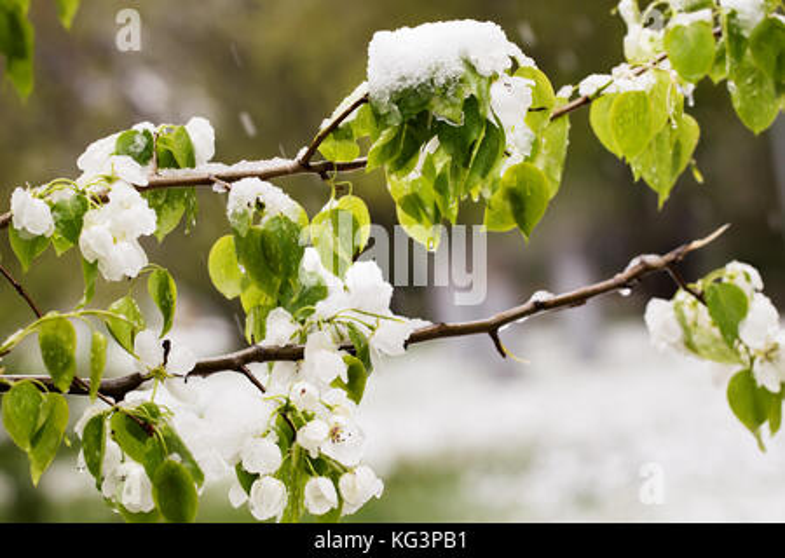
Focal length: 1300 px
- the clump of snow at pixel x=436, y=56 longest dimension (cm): 6.7
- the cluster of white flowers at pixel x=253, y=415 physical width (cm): 16.6
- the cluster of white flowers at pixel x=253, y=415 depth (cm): 59.0
